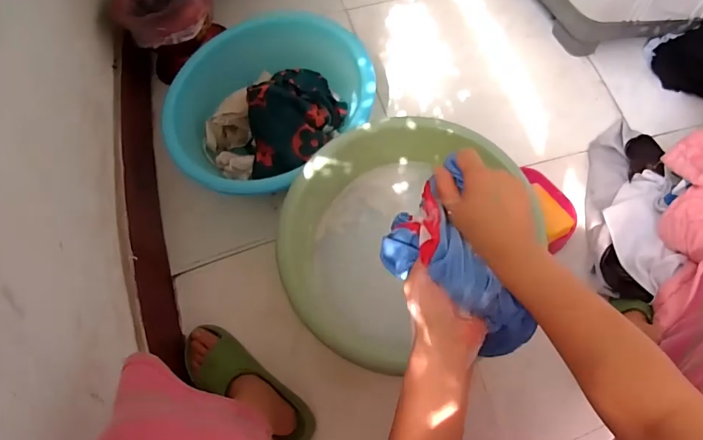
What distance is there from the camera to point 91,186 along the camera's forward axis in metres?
0.67

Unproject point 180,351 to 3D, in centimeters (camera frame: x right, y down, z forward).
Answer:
(-29.7, 21.4, 71.7)

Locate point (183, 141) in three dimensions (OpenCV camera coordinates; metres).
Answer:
(-0.301, -0.145, 0.772)

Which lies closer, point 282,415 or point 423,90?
point 282,415

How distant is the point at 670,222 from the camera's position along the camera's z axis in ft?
2.03

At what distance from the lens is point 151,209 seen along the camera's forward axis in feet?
2.67

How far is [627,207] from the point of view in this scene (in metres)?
0.70

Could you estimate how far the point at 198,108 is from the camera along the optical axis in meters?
0.83

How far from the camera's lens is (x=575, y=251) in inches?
29.74

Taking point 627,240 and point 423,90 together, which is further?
point 423,90

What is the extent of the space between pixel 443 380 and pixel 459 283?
0.09 meters

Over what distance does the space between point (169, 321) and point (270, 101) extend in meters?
0.41

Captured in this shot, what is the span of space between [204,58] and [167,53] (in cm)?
24.1

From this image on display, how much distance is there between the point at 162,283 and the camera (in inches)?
29.89

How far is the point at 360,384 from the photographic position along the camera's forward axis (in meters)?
0.81

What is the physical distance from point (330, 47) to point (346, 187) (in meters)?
0.26

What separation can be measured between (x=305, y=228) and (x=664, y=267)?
1.924ft

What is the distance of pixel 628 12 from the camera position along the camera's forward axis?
2.386 feet

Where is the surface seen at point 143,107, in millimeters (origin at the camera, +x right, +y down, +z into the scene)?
(-454, -253, 903)

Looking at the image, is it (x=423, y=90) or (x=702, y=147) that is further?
(x=423, y=90)

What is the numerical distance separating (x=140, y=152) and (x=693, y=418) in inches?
36.93
